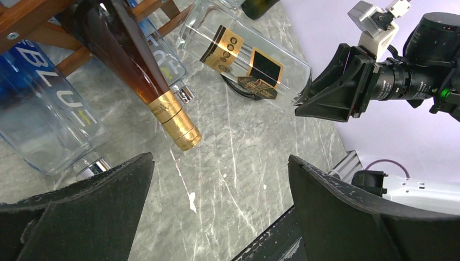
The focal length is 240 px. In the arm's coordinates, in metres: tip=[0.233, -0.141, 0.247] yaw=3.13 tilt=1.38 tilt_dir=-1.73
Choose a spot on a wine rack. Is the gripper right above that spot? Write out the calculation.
Wine rack: at (24, 24)
Where the gripper would land: (120, 201)
Error right in the image: about -0.129 m
Error up in the image: about 0.094 m
Image right, in the arm's axes = (cos(yaw), sin(yaw)) = (cos(3.13), sin(3.13)) = (-1.000, 0.012)
Image up, in the arm's axes = (-sin(yaw), cos(yaw)) = (-0.012, -1.000)
Move = error right * image right + error up * image up = -0.129 * (-1.000, 0.012) + 0.094 * (-0.012, -1.000) = (0.128, -0.096) m
New position = tip + move = (0.233, -0.141) + (0.128, -0.096) = (0.361, -0.237) m
Length of the move = sqrt(0.128^2 + (-0.096)^2) = 0.160 m
Lined up (within 0.02 m)? 0.160 >= 0.02, so no
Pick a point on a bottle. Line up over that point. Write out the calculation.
Bottle: at (227, 45)
Where the gripper would land: (120, 201)
Error right in the image: about 0.051 m
Error up in the image: about 0.179 m
Image right, in the arm's axes = (cos(yaw), sin(yaw)) = (cos(3.13), sin(3.13)) = (-1.000, 0.012)
Image up, in the arm's axes = (-sin(yaw), cos(yaw)) = (-0.012, -1.000)
Move = error right * image right + error up * image up = 0.051 * (-1.000, 0.012) + 0.179 * (-0.012, -1.000) = (-0.053, -0.178) m
New position = tip + move = (0.233, -0.141) + (-0.053, -0.178) = (0.180, -0.319) m
Length of the move = sqrt((-0.053)^2 + (-0.178)^2) = 0.186 m
Lined up to begin with (within 0.02 m)? 0.186 >= 0.02, so no
